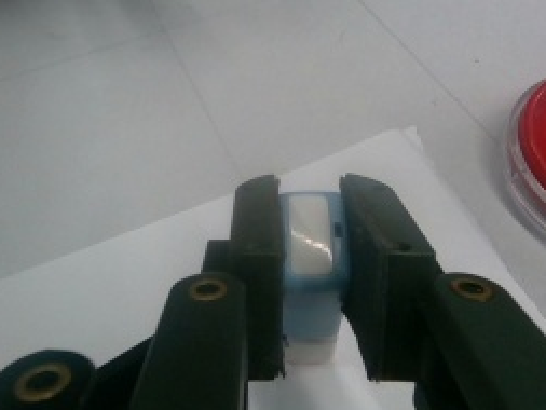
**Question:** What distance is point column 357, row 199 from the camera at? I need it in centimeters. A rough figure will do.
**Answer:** Somewhere near 9 cm.

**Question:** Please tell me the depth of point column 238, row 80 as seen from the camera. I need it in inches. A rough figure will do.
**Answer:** The depth is 8 in.

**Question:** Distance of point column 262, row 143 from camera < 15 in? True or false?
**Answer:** true

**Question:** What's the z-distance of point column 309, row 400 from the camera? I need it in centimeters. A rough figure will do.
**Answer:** It's about 13 cm away.

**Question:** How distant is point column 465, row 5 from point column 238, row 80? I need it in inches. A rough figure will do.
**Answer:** My estimate is 5 in.

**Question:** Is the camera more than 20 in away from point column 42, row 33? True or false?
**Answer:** false

